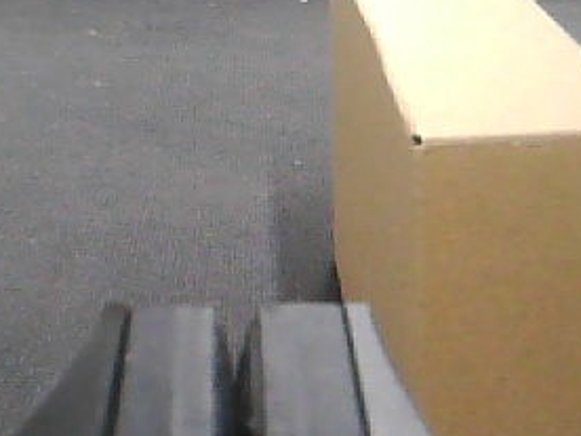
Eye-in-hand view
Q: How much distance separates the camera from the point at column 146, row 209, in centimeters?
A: 51
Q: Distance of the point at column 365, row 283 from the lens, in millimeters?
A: 339
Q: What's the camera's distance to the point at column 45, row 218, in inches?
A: 20
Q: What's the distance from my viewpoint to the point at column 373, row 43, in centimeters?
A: 28
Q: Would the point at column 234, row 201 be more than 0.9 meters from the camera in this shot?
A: no
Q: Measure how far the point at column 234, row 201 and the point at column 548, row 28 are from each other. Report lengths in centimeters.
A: 26
